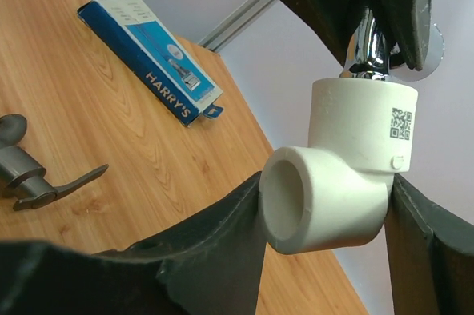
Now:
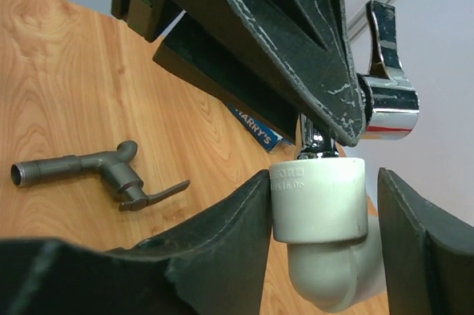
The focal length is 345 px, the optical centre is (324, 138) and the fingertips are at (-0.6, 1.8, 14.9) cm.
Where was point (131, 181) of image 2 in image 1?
[30, 170]
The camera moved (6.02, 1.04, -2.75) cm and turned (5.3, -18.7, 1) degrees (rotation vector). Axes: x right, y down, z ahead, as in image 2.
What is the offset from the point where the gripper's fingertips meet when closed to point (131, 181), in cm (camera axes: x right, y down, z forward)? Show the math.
Match in image 1: (30, 170)
Lens distortion: small
Without the rotation = (30, 170) rotated by (-5.3, 18.7, -1) degrees = (185, 197)
Parallax in x = 185 − 131 = 54 px
Pixels from centre = 185 − 324 = -139 px
Depth = (focal length × move right − pixels from centre × move ahead) ÷ parallax = (345 × 6.02 − (-139) × (-2.75)) ÷ 54 = (2076.9 − 382.25) ÷ 54 = 1694.65 ÷ 54 = 31.4 cm
Right of the camera ≈ -17.7 cm
Down from the camera ≈ 3.9 cm
From the fingertips = (right, down, depth) − fingertips = (-17.7, 3.9, 31.4) − (-0.6, 1.8, 14.9) = (-17.1, 2.1, 16.5) cm
Between the fingers? no
